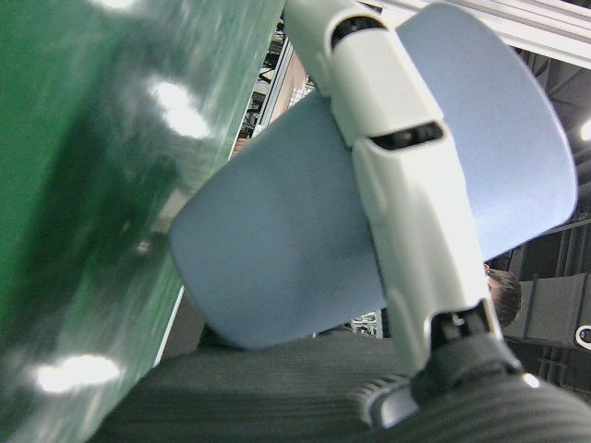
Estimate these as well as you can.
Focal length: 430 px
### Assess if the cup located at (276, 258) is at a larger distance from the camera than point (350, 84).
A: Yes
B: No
A

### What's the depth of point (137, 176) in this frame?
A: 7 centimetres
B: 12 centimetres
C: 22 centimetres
B

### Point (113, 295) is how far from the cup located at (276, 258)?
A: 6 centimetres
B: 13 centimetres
A

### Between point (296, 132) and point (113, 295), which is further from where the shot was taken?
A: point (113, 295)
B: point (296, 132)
A

